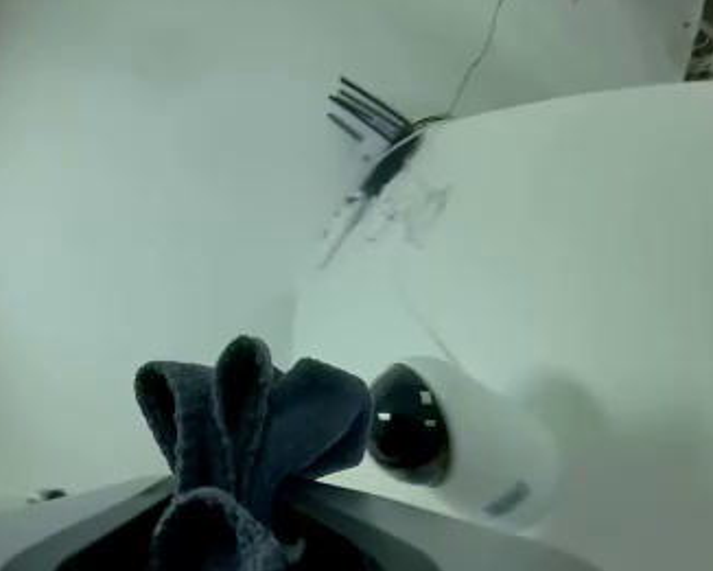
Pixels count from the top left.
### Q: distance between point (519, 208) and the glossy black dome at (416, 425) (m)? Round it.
0.28 m.

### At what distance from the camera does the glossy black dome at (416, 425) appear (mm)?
155 mm.

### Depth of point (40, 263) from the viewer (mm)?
925 mm.

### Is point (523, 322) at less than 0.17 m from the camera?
No.

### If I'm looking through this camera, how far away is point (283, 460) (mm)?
89 mm.

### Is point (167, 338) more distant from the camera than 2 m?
No.

